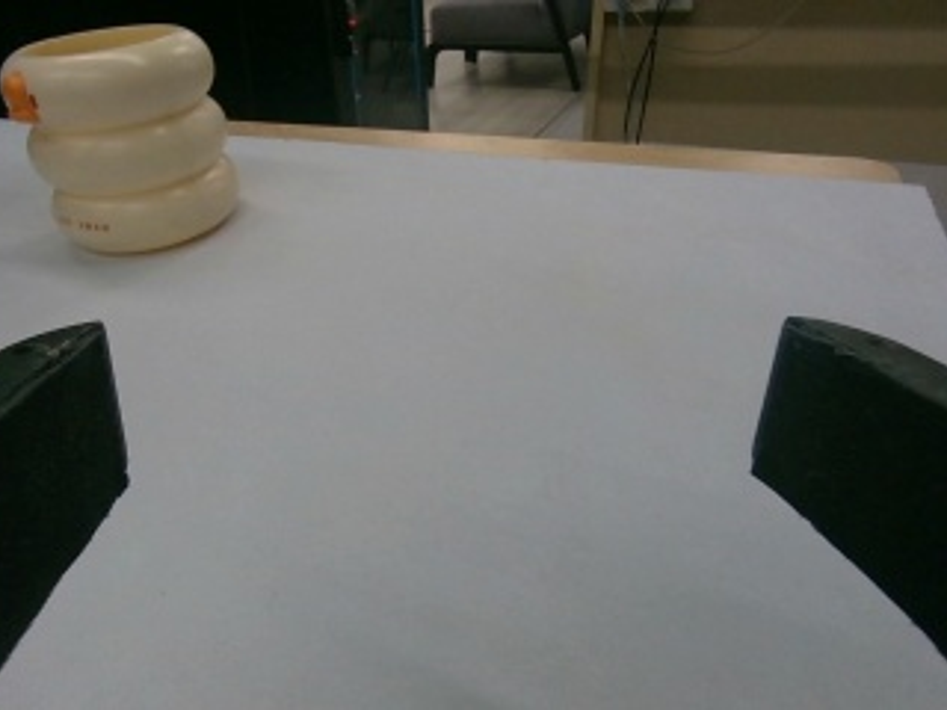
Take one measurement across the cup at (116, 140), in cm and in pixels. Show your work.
Actual size ~ 9.9 cm
Edge pixels: (30, 161), (223, 116)
Apparent size = sqrt((223 - 30)**2 + (161 - 116)**2) = 198 px
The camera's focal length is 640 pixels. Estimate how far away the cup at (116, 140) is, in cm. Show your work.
Depth = focal length * actual size / apparent size = 640 * 9.9 / 198 = 32.0 cm
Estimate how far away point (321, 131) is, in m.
0.572
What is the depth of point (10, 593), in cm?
6.7
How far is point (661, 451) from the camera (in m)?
0.191
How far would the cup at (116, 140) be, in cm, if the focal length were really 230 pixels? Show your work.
Depth = focal length * actual size / apparent size = 230 * 9.9 / 198 = 11.5 cm
